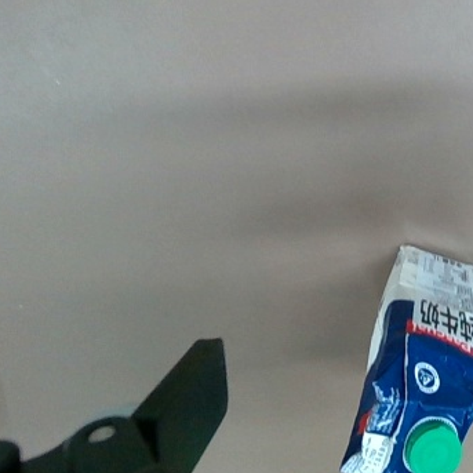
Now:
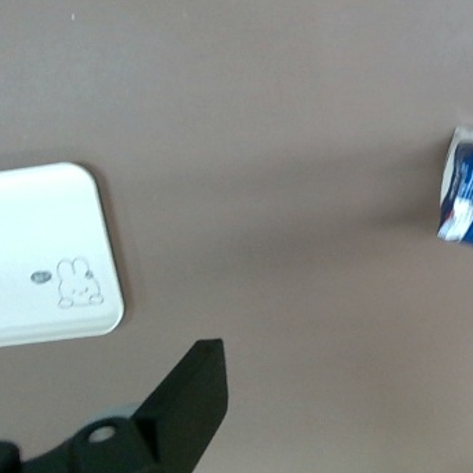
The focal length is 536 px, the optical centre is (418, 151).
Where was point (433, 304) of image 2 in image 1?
hidden
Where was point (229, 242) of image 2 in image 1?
[114, 363]
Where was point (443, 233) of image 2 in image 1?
[348, 468]
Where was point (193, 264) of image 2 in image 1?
[69, 387]
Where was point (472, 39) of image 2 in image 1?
[426, 136]
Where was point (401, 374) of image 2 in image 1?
out of view
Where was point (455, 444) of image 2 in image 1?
out of view
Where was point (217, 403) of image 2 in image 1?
on the gripper
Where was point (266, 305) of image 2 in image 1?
hidden
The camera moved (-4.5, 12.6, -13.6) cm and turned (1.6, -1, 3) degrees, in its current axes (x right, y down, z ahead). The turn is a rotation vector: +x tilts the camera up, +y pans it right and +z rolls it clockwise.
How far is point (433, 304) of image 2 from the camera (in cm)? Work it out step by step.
In image 1: hidden, so can't triangulate
Estimated depth ≈ 65.1 cm
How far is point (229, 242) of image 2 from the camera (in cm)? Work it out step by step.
In image 1: (114, 363)
Lens distortion: small
Without the rotation = (114, 363) rotated by (-1.6, 1, -3) degrees = (135, 394)
Disparity in y = 394 - 242 = 152 px
Pixels from centre = 394 - 151 = 243 px
Depth = (focal length · move down - pixels from centre · move ahead) / disparity = (536 · 12.6 - 243 · (-13.6)) / 152 = (6753.6 - (-3304.8)) / 152 = 10058.4 / 152 = 66.2 cm
